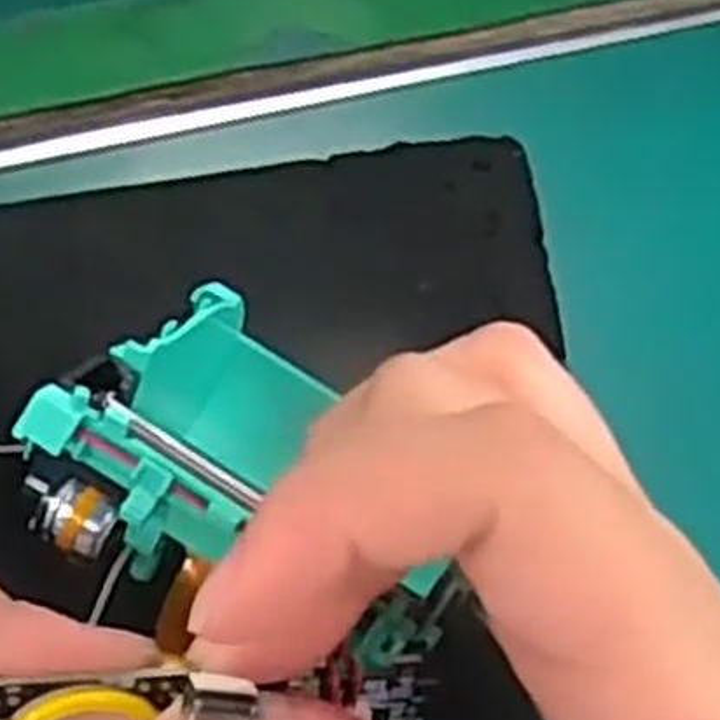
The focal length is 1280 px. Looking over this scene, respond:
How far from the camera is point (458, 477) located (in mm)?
137

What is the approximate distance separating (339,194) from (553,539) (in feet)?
0.447

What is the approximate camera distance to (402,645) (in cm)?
17.9

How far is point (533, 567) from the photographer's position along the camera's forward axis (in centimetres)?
13.7

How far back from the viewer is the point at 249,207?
25.4cm

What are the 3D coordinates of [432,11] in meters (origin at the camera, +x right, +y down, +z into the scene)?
(0.013, -0.067, 0.261)

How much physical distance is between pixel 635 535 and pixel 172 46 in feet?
0.488

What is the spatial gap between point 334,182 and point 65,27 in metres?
0.059

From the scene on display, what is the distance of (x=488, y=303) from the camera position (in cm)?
26.6

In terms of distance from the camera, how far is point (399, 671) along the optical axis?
0.585 ft

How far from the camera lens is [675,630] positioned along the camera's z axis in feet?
0.458

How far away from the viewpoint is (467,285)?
0.266 meters

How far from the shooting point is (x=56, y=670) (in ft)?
0.535

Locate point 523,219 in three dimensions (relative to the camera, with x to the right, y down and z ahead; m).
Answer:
(0.033, -0.028, 0.270)

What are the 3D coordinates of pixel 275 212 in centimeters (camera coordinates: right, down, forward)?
(-1.7, -2.8, 25.6)

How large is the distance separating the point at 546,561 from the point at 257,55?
147mm
